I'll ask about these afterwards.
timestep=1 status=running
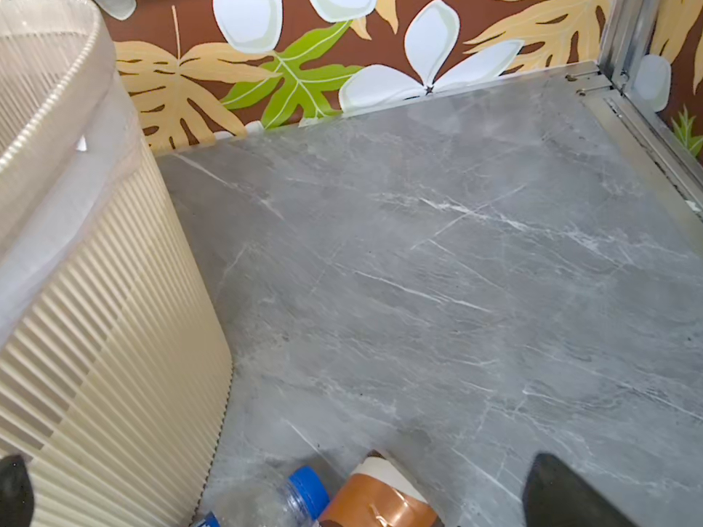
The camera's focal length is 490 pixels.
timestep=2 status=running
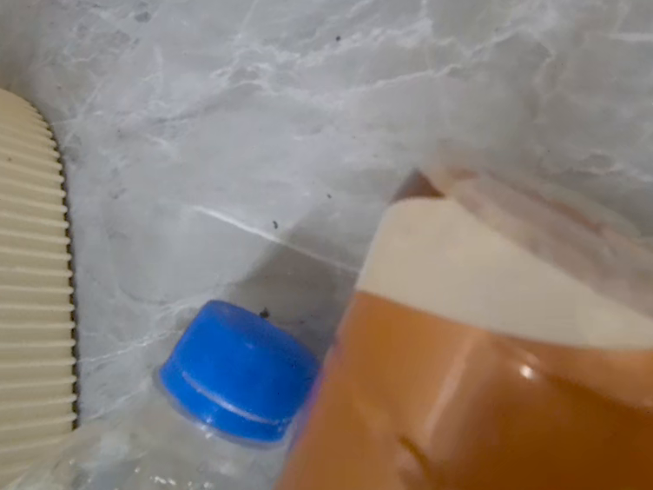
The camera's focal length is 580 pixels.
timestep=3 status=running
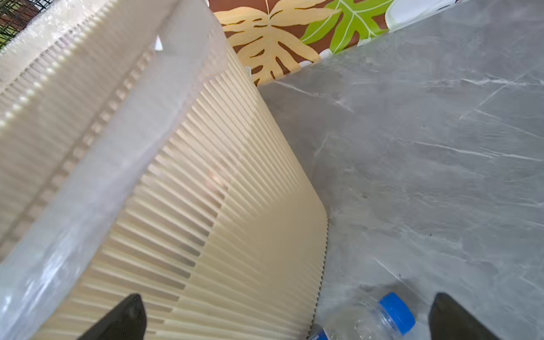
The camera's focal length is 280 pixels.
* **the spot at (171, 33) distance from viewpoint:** 13.3 centimeters
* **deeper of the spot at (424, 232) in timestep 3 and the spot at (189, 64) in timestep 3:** The spot at (424, 232) in timestep 3
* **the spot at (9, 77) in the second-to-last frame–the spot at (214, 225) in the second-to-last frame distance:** 12.3 centimeters
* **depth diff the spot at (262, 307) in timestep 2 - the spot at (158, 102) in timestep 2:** -3.5 centimeters
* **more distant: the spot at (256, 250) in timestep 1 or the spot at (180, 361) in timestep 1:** The spot at (256, 250) in timestep 1
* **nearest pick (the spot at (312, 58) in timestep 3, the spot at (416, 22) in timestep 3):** The spot at (416, 22) in timestep 3
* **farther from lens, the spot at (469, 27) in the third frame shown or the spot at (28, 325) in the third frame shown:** The spot at (469, 27) in the third frame shown
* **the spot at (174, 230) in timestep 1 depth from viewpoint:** 29.5 centimeters
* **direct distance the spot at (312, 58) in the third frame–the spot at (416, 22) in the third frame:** 19.4 centimeters
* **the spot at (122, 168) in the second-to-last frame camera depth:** 20.6 centimeters
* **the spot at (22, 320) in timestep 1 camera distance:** 17.1 centimeters
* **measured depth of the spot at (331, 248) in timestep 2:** 15.4 centimeters
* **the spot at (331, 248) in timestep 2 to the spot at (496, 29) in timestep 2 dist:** 6.6 centimeters
